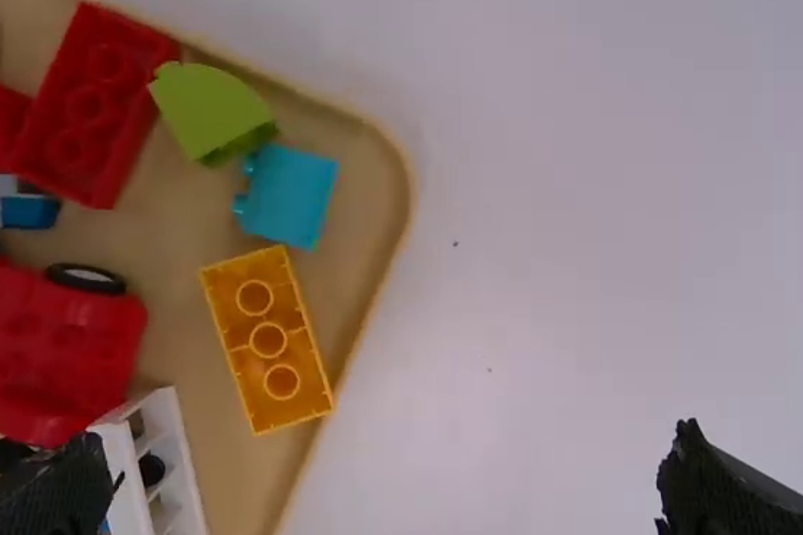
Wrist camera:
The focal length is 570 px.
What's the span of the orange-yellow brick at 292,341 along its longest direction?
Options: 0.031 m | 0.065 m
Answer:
0.065 m
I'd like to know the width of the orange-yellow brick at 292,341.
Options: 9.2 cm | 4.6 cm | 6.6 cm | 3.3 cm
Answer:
3.3 cm
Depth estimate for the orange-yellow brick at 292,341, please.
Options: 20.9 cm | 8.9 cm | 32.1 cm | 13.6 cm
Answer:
20.9 cm
